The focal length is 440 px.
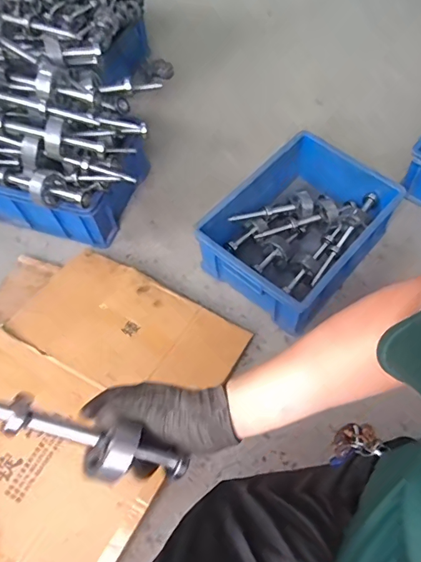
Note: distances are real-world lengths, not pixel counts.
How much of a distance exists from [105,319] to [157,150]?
0.56 metres

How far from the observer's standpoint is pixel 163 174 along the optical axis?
127.9 cm

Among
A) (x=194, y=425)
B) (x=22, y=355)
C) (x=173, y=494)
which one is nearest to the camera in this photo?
(x=194, y=425)

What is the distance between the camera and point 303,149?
3.494 ft

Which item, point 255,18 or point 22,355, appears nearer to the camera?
point 22,355

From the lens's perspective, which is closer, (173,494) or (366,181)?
(173,494)

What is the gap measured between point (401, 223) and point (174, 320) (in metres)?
0.61

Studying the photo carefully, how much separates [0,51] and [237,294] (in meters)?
0.67

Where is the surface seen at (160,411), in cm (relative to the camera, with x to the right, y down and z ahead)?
(-4.7, 12.9, 42.7)

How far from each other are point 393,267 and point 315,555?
80.4cm

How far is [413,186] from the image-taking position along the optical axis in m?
1.10

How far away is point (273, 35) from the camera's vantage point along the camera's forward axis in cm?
145.4

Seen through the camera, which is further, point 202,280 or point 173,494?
point 202,280

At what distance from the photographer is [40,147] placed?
903 mm

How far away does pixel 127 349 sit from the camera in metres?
0.90

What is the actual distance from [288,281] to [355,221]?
0.676 ft

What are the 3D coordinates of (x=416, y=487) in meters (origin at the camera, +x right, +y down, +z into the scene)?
(0.111, 0.112, 0.217)

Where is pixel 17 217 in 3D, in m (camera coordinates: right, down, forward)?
(-0.460, -0.147, 1.132)

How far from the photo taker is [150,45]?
1414 mm

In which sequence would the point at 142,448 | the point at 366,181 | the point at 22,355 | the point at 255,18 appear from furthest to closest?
the point at 255,18 → the point at 366,181 → the point at 22,355 → the point at 142,448

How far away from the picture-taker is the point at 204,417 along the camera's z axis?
0.42 metres

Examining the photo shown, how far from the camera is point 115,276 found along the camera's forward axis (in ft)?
3.24

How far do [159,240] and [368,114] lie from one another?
2.541ft
